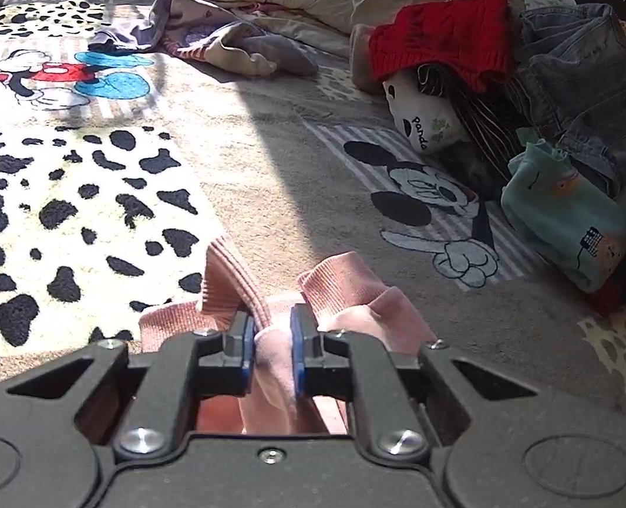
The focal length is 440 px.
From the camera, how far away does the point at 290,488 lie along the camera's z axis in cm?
5.6

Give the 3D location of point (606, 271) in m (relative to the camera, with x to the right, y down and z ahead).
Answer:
(0.333, 0.028, 0.414)

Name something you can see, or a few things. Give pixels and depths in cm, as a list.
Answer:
- cartoon blanket (36,209): 28.8 cm

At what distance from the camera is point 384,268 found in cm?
37.3

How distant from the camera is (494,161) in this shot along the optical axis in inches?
20.10

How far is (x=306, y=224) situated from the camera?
386 millimetres

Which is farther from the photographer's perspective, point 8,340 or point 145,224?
point 145,224

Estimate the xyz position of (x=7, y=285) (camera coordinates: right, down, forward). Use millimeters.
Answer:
(-196, 25, 233)

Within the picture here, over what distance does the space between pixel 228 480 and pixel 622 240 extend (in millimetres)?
547

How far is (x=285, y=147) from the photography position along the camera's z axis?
18.76 inches

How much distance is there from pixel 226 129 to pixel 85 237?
23.8 centimetres

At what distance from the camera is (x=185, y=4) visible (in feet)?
2.104

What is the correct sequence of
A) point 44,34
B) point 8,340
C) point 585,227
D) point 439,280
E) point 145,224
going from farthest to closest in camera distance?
point 44,34
point 585,227
point 439,280
point 145,224
point 8,340

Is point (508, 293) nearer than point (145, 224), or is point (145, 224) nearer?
point (145, 224)

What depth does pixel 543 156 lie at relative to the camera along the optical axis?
1.416ft

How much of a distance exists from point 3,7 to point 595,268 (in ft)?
3.550

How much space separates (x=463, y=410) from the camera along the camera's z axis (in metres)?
0.074

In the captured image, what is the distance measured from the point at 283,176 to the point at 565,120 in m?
0.392
